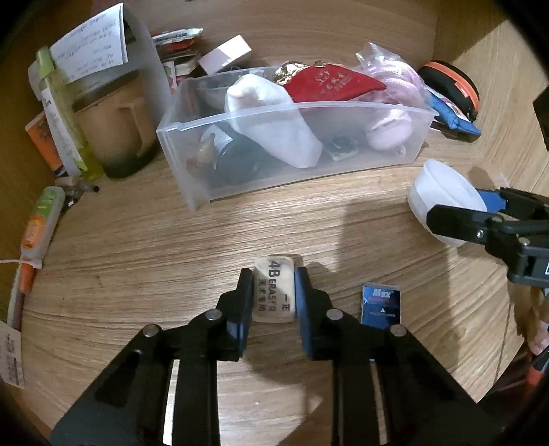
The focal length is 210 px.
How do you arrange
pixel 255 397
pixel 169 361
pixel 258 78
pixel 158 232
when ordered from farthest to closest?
pixel 158 232
pixel 258 78
pixel 255 397
pixel 169 361

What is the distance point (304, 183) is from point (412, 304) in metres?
0.133

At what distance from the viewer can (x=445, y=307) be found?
0.346ft

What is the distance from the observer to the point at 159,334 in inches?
2.51

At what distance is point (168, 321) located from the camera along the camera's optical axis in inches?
4.36

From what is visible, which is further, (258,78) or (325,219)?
(325,219)

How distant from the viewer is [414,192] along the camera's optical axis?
119 millimetres

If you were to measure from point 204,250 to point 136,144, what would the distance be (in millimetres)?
152

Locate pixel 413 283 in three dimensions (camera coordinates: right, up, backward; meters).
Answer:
(0.098, -0.043, -0.121)

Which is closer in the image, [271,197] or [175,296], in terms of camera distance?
[175,296]

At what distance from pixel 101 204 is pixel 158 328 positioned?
0.199 metres

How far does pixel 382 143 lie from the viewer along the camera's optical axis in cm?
17.0

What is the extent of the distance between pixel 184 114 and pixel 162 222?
10.6 cm

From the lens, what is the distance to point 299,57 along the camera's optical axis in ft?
0.953

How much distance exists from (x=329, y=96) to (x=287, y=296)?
0.148m

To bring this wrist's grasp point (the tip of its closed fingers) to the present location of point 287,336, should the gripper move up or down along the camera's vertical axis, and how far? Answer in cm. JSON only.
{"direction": "down", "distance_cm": 3.0}

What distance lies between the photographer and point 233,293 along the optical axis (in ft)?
0.311

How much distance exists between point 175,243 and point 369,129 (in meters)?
0.181

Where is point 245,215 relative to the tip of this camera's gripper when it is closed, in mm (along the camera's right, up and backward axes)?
(-22, 40, -32)

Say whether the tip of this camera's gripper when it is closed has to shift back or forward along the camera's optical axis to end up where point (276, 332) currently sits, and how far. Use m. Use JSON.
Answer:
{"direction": "back", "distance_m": 0.022}

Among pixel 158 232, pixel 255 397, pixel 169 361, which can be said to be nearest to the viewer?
pixel 169 361

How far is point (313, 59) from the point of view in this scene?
0.297 meters

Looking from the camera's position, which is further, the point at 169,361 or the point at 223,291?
the point at 223,291

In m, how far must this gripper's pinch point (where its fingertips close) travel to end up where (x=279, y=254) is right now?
0.017

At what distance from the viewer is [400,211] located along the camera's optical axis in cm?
16.1

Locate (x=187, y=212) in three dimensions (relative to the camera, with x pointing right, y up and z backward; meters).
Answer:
(-0.073, 0.008, -0.166)

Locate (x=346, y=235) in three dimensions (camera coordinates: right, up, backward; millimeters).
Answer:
(52, -10, -148)
